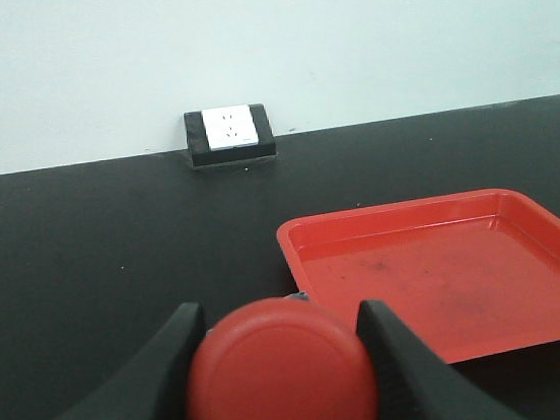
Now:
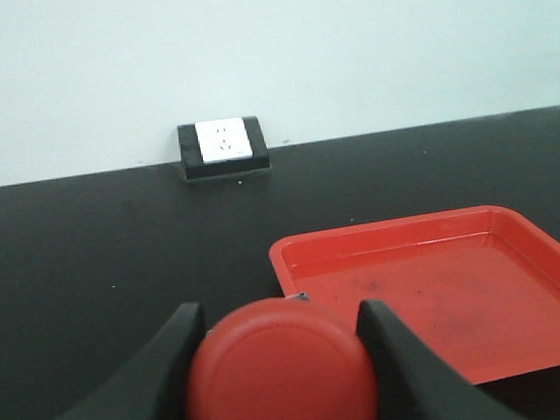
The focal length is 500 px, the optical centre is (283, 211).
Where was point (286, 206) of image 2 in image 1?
[293, 191]
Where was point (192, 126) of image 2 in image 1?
[198, 113]
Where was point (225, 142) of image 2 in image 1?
[232, 129]
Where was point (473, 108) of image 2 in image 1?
[479, 96]
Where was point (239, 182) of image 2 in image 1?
[246, 168]
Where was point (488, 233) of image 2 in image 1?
[495, 216]
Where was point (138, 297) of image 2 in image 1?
[147, 278]
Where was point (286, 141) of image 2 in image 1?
[292, 129]
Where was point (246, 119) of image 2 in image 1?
[252, 106]
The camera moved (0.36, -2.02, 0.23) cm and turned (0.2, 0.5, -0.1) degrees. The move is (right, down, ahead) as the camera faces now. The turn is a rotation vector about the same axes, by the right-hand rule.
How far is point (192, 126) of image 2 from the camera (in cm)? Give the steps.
Match in image 1: (198, 113)
Lens distortion: small
With the camera's turn undone = (198, 113) rotated by (-0.2, -0.5, 0.1) degrees = (194, 115)
Parallax in y = 115 - 126 = -11 px
Pixels from centre = 115 - 211 = -96 px
Depth = (focal length * move down - pixels from centre * move ahead) / parallax = (500 * (-2.02) - (-96) * 0.23) / (-11) = (-1010 - (-22.08)) / (-11) = -987.92 / (-11) = 89.8 cm
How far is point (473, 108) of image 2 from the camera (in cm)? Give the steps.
Match in image 1: (479, 96)
Lens distortion: small
With the camera's turn undone = (479, 96) rotated by (-0.2, -0.5, 0.1) degrees = (474, 99)
Parallax in y = 99 - 108 = -9 px, too small to triangulate
Estimated depth ≈ 105.2 cm
